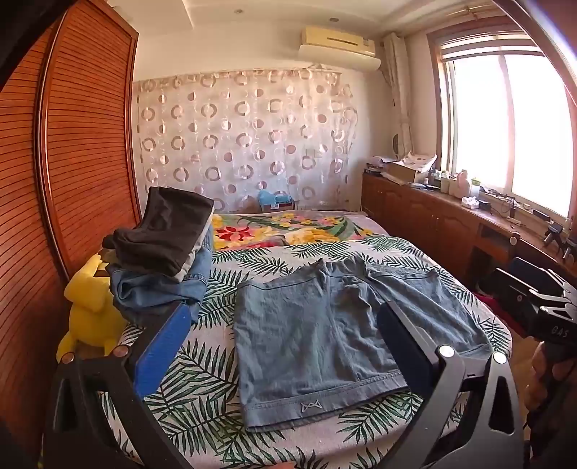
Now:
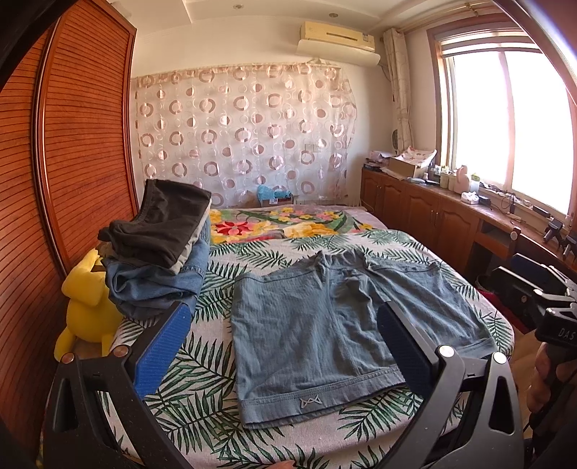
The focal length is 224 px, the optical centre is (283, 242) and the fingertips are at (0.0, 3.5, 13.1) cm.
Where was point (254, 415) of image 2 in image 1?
[257, 419]
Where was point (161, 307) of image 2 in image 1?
[164, 313]
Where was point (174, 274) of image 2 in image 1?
[178, 282]
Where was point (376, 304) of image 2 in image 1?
[375, 311]
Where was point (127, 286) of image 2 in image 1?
[131, 294]
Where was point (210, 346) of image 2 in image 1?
[213, 352]
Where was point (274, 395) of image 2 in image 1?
[276, 400]
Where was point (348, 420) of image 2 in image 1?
[347, 423]
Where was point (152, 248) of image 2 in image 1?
[156, 256]
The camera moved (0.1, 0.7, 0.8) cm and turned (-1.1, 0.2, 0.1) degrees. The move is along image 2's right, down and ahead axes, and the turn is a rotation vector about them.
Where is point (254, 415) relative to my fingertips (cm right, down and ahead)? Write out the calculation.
Same point in image 1: (257, 419)
Lens distortion: too large to triangulate
Depth ≈ 17.4 cm
Right of the camera ≈ -2.8 cm
Down from the camera ≈ 17.6 cm
From the fingertips = (right, down, depth) − fingertips = (-2.8, 17.6, 17.4) − (0.0, 3.5, 13.1) = (-2.8, 14.1, 4.3) cm
Between the fingers? no
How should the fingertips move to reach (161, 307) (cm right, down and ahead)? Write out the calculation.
Same point in image 1: (164, 313)
Lens distortion: too large to triangulate
Depth ≈ 28.9 cm
Right of the camera ≈ -18.2 cm
Down from the camera ≈ 9.8 cm
From the fingertips = (right, down, depth) − fingertips = (-18.2, 9.8, 28.9) − (0.0, 3.5, 13.1) = (-18.2, 6.3, 15.8) cm
Between the fingers? no
